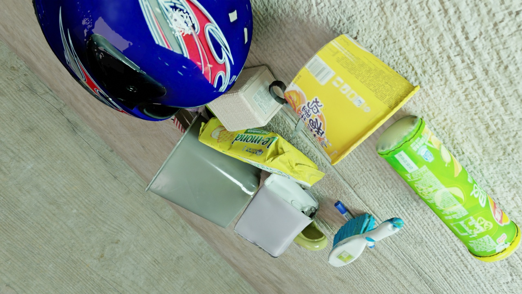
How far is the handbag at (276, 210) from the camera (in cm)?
93.1
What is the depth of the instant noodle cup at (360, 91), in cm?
46.5
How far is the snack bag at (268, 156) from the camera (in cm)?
77.1
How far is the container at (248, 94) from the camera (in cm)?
67.3
